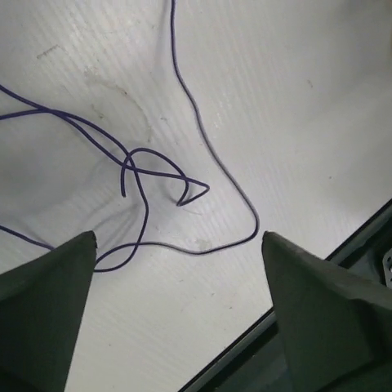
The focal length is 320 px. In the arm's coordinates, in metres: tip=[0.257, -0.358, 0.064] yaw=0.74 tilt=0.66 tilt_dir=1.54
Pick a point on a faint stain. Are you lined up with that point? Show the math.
Faint stain: at (108, 84)
Spot straight below the gripper: (140, 200)
Error right in the image ≈ -0.014 m
Error up in the image ≈ 0.065 m
Image right, in the arm's axes = (cos(yaw), sin(yaw)) = (cos(0.74), sin(0.74)) = (0.738, 0.674)
Image up, in the arm's axes = (-sin(yaw), cos(yaw)) = (-0.674, 0.738)
Move = error right · image right + error up · image up = -0.014 · (0.738, 0.674) + 0.065 · (-0.674, 0.738) = (-0.054, 0.039) m
New position = tip + move = (0.257, -0.358) + (-0.054, 0.039) = (0.203, -0.319) m
Distance to move = √((-0.054)² + 0.039²) = 0.067 m
Lined up (within 0.02 m)? 0.067 ≥ 0.02, so no
